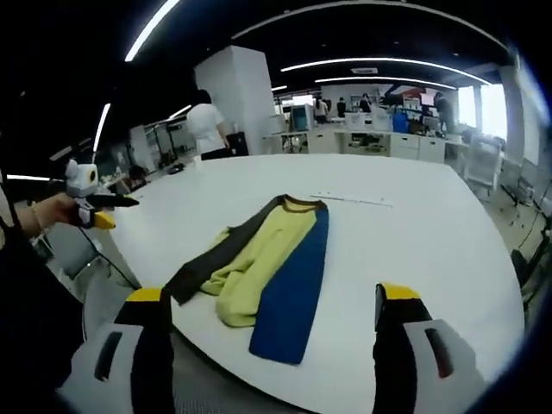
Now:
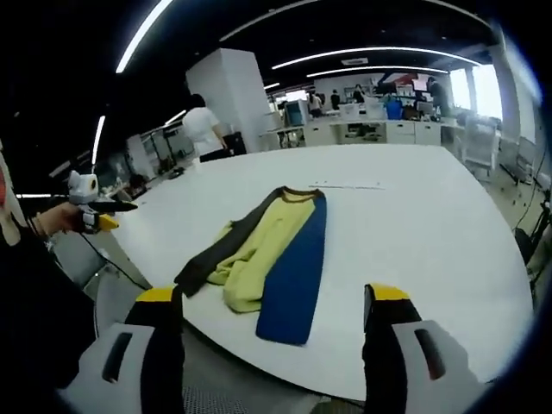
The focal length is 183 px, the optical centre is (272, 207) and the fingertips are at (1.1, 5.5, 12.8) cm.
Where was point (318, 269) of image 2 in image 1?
[317, 285]
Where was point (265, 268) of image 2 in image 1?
[261, 281]
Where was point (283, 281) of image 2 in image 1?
[280, 296]
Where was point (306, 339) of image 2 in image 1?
[300, 359]
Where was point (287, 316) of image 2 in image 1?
[283, 333]
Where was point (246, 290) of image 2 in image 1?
[240, 304]
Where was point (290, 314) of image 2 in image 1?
[286, 332]
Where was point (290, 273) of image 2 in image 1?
[287, 289]
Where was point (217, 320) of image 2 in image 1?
[209, 333]
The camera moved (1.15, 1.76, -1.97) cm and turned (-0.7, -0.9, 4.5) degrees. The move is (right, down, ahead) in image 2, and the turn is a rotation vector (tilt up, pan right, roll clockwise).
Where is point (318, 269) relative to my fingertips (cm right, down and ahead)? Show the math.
Match in image 1: (317, 285)
Lens distortion: too large to triangulate
Depth ≈ 32.7 cm
Right of the camera ≈ 8.8 cm
Down from the camera ≈ 11.9 cm
From the fingertips = (right, down, depth) - fingertips = (8.8, 11.9, 32.7) - (1.1, 5.5, 12.8) = (7.7, 6.4, 19.9) cm
Is that point where the fingertips would close? no
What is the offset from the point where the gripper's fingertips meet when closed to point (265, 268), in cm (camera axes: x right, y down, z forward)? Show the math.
Match in image 1: (261, 281)
Lens distortion: too large to triangulate
Depth ≈ 34.8 cm
Right of the camera ≈ -1.4 cm
Down from the camera ≈ 12.2 cm
From the fingertips = (right, down, depth) - fingertips = (-1.4, 12.2, 34.8) - (1.1, 5.5, 12.8) = (-2.5, 6.7, 22.0) cm
Is that point where the fingertips would close? no
